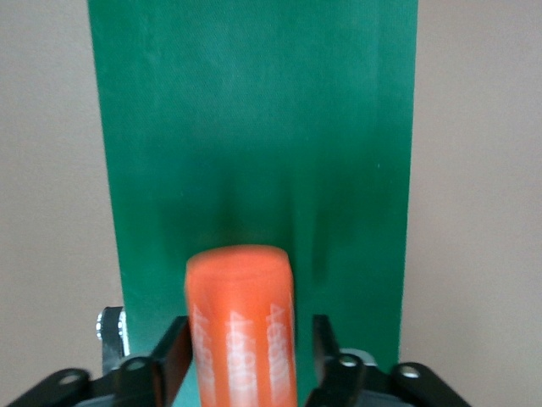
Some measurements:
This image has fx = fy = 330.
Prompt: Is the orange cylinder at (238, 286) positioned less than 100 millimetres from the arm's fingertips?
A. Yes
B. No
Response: A. Yes

